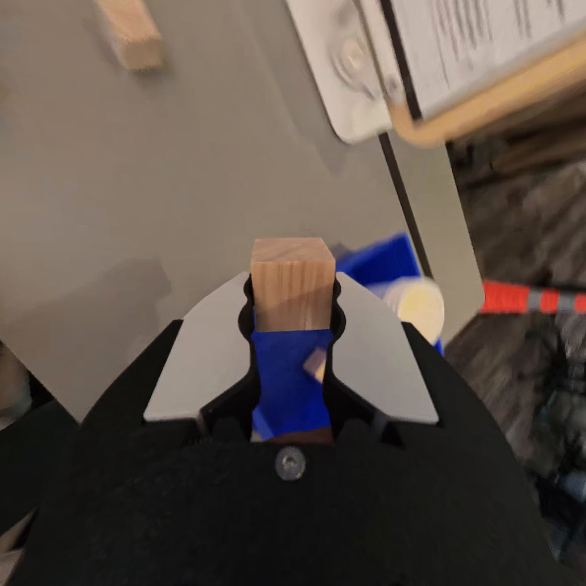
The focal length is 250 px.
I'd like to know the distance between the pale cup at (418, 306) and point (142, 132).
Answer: 15.2 inches
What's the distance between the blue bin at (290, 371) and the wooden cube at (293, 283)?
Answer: 11.6 inches
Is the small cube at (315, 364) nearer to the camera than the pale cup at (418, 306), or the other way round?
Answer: the pale cup
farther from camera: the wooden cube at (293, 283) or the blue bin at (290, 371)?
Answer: the blue bin
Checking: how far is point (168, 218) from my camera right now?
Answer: 11.7 inches
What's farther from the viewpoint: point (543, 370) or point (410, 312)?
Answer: point (543, 370)
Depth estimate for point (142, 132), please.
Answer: 11.1 inches
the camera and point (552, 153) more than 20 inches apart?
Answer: yes
